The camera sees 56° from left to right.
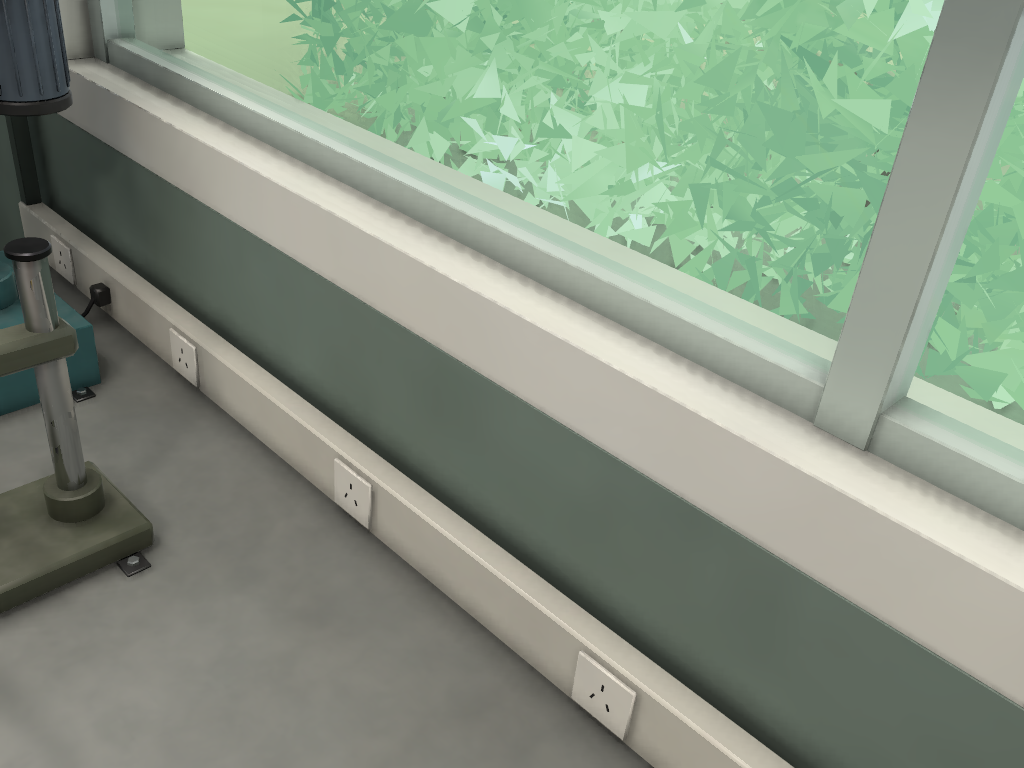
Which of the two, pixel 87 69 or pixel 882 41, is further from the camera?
pixel 882 41

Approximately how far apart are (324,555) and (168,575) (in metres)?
0.196

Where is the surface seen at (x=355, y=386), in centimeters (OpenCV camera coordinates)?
(-21.7, 0.3, 132.7)

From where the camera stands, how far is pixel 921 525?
0.790m

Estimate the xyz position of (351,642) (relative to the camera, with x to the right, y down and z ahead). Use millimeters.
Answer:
(-193, 310, 1147)

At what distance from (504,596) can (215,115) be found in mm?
904

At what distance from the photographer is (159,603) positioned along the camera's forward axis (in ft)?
3.845

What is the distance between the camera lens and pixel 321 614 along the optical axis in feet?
3.875

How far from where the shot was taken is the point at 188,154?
4.793 feet

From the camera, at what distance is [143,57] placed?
63.95 inches

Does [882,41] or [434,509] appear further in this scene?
[882,41]

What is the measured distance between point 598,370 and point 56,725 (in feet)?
2.249

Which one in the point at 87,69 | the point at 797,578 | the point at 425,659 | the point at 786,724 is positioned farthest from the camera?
the point at 87,69

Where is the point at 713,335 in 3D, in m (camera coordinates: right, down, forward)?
(0.202, -0.049, 0.959)

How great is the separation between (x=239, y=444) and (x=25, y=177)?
2.723ft

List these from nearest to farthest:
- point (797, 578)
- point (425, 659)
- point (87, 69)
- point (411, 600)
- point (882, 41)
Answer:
1. point (797, 578)
2. point (425, 659)
3. point (411, 600)
4. point (87, 69)
5. point (882, 41)

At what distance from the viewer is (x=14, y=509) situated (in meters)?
1.232

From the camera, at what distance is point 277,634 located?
1147 millimetres

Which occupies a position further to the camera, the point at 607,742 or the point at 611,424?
the point at 607,742

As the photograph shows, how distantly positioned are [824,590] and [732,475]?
131mm

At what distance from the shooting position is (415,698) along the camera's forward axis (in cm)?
108.6

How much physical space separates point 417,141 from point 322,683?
4.146m

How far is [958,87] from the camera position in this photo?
2.351ft
